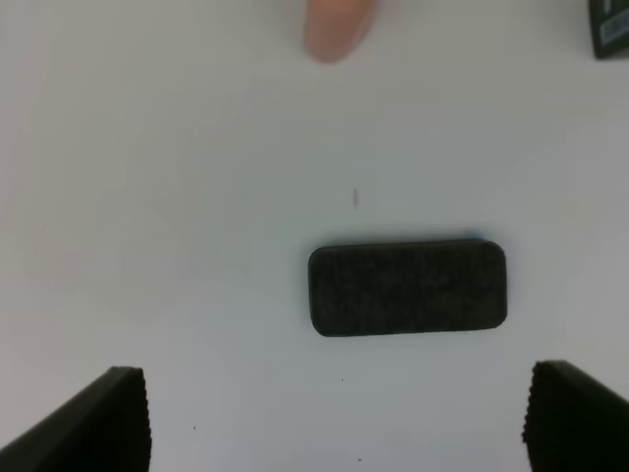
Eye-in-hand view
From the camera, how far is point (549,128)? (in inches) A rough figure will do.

about 12 in

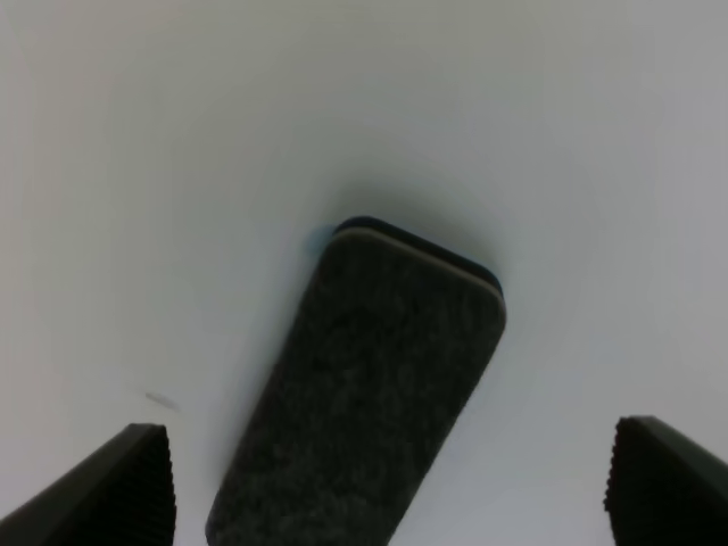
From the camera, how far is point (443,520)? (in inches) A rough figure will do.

about 9 in

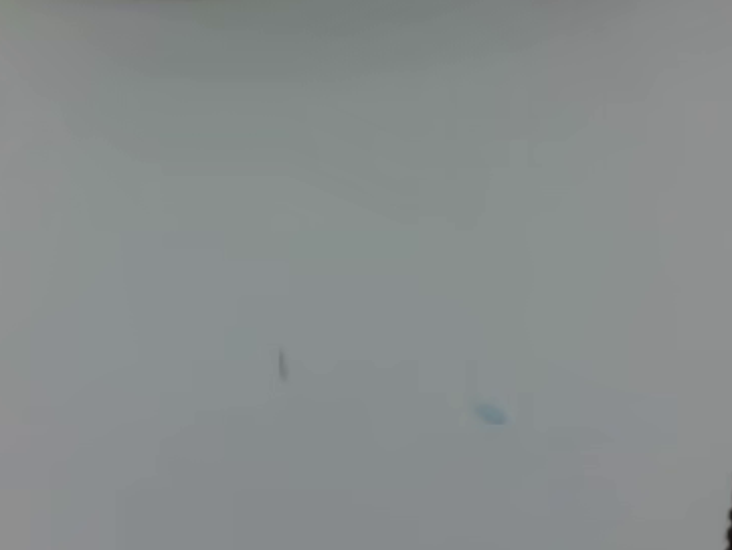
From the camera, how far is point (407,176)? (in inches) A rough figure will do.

about 18 in

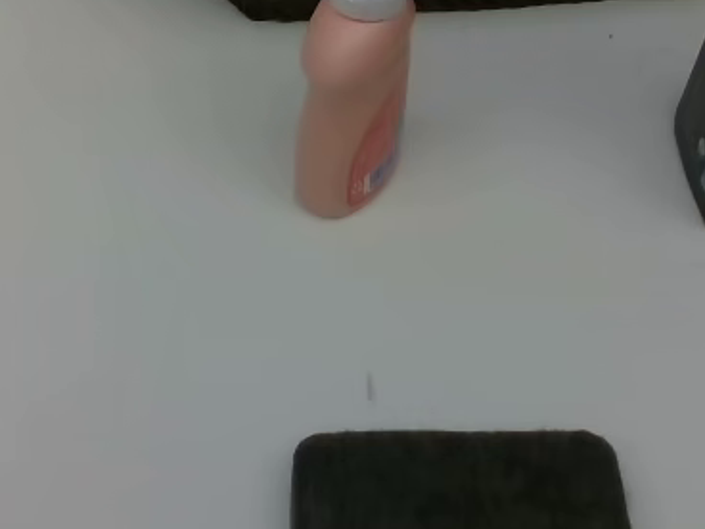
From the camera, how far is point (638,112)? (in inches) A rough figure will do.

about 20 in

